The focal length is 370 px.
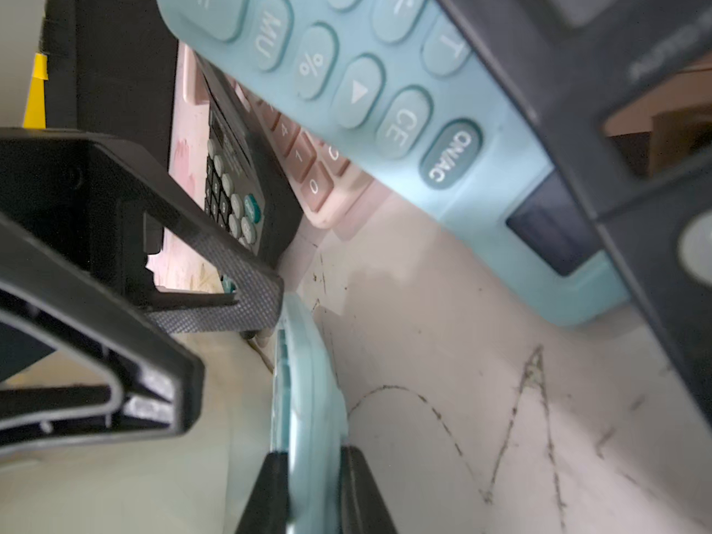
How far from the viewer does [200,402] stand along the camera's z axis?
7.1cm

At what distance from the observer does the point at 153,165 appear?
0.12m

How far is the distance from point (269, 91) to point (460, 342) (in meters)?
0.09

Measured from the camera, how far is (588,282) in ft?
0.30

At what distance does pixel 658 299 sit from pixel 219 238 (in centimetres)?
9.9

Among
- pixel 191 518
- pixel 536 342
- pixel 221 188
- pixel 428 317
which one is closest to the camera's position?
pixel 536 342

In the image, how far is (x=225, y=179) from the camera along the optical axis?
223 mm

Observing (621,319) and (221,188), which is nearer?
(621,319)

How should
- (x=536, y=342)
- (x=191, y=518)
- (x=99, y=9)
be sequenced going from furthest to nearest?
(x=99, y=9)
(x=191, y=518)
(x=536, y=342)

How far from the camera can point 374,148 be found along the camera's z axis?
10.2cm

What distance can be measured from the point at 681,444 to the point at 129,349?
112 millimetres

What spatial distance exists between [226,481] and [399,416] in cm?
10.1

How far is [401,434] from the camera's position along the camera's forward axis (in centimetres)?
14.9

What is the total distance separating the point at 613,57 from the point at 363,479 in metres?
0.08

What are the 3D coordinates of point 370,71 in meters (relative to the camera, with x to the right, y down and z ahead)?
(0.003, -0.045, 0.091)

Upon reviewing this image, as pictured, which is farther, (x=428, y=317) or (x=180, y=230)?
(x=428, y=317)

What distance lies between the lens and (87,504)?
0.434 ft

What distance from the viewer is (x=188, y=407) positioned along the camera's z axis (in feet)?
0.22

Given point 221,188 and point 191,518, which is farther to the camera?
point 221,188

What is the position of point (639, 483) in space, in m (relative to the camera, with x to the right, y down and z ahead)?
(0.062, 0.045, 0.093)

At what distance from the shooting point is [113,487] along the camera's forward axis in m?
0.14

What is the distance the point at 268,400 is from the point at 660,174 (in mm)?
187

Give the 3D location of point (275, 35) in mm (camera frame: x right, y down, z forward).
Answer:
(-21, -57, 93)
